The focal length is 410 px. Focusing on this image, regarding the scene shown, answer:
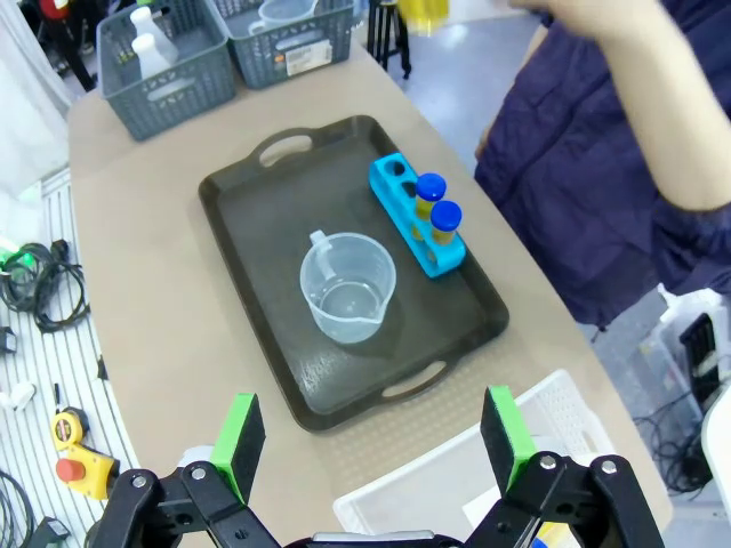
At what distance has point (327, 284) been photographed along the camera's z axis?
49.9 cm

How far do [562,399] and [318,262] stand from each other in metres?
0.318

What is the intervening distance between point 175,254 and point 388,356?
32.9cm

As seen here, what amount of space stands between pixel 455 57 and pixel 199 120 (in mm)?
1884

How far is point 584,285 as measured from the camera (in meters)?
0.567

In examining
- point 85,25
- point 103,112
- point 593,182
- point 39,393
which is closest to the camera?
point 593,182

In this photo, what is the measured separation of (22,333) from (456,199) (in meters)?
0.852

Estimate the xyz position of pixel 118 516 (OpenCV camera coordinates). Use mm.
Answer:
(-57, 54, 73)

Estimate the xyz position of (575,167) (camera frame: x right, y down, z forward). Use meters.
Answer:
(0.274, -0.152, 0.485)

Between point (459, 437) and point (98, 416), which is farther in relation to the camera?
point (98, 416)

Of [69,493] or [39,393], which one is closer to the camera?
[69,493]

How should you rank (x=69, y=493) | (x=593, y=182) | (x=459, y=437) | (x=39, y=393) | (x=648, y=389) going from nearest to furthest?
(x=459, y=437)
(x=593, y=182)
(x=69, y=493)
(x=39, y=393)
(x=648, y=389)

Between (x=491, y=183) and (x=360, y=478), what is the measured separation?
490mm

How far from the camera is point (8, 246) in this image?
625 mm

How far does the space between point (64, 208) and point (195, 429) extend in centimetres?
62.5

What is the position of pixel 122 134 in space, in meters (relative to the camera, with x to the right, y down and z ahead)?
(-0.445, -0.271, 0.635)

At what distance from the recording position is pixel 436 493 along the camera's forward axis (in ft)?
1.438

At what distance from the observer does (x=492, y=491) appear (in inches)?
17.25

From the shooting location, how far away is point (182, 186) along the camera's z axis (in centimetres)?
58.9

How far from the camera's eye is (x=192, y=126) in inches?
25.08

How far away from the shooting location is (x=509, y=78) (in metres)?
2.005

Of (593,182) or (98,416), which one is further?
(98,416)

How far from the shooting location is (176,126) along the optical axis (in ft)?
2.093
